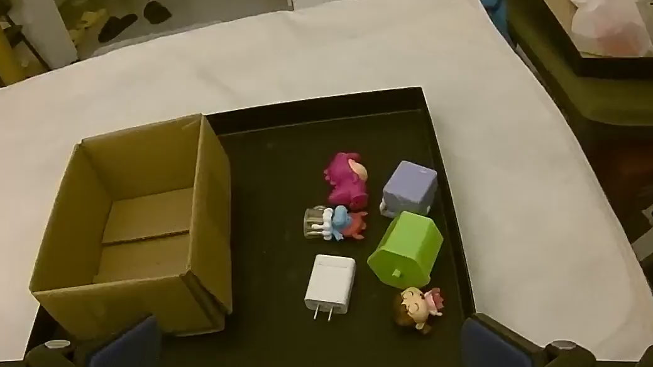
Prompt: If the items were listed from top to bottom as they appear in the image, would the purple cube at (411,188) come after the green house-shaped block at (407,257)?
Response: no

Prompt: If you covered the half of the photo that doesn't show the part of the plastic bag at (605,21), which half would stay visible, right or left?
Response: right

